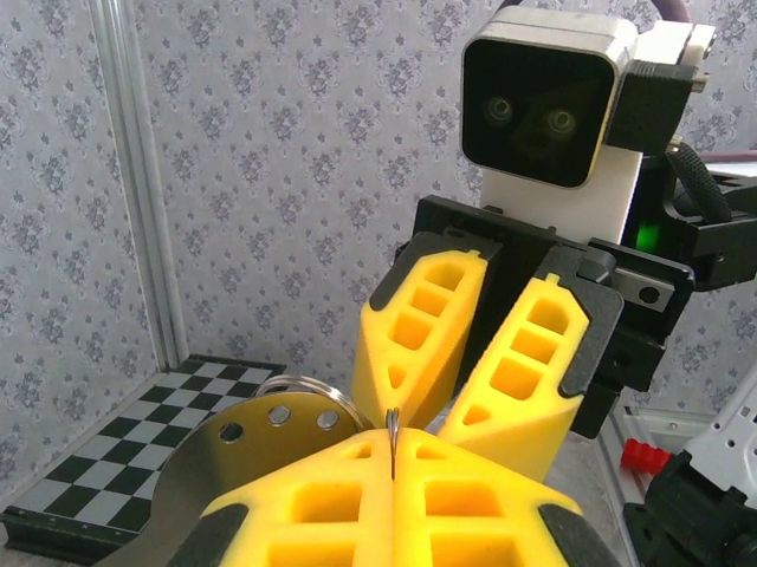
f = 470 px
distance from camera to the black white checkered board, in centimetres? 50.7 centimetres
